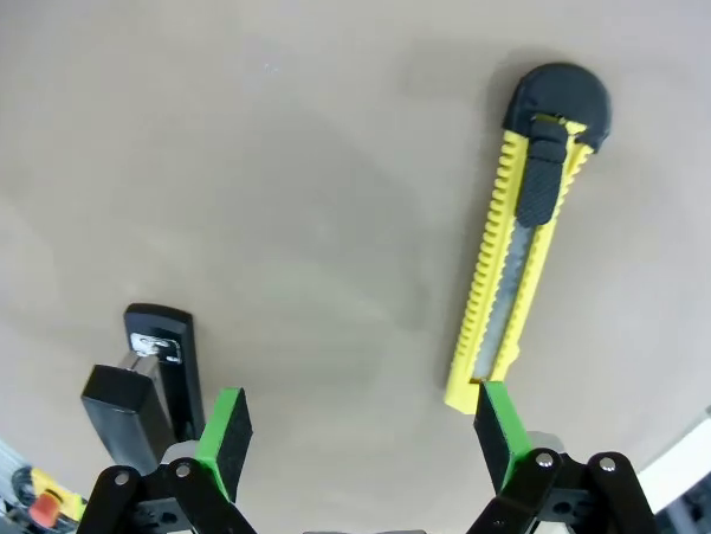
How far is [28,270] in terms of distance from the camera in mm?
172

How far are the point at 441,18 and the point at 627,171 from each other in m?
0.088

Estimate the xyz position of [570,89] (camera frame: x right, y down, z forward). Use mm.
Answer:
(70, -58, 120)

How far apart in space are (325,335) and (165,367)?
7.6 cm

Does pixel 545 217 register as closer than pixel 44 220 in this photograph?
Yes

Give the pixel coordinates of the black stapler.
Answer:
(156, 368)

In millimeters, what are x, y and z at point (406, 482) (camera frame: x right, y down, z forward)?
(28, 120, 218)

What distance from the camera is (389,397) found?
0.621 ft

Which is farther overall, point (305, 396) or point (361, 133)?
point (305, 396)

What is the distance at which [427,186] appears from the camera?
0.481ft

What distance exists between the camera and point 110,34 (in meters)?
0.126

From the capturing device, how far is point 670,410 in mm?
190

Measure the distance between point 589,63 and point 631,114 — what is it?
2.5 cm

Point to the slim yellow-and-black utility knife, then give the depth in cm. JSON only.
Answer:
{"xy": [515, 275], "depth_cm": 15.3}

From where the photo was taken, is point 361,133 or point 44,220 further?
point 44,220

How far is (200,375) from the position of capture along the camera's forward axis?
0.626 ft

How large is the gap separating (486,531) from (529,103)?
4.76 inches

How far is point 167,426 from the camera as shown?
0.162 meters

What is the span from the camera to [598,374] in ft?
0.587
